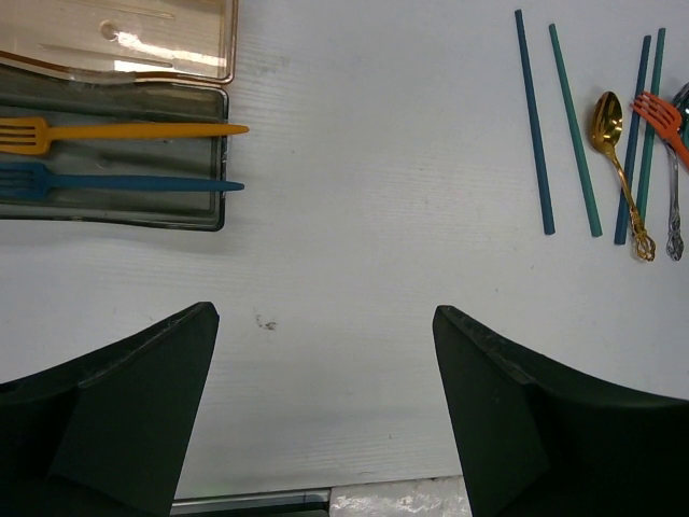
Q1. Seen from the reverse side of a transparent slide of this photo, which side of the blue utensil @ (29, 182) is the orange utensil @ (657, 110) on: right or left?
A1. left

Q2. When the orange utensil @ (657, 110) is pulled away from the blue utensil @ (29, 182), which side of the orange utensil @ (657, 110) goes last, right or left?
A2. left

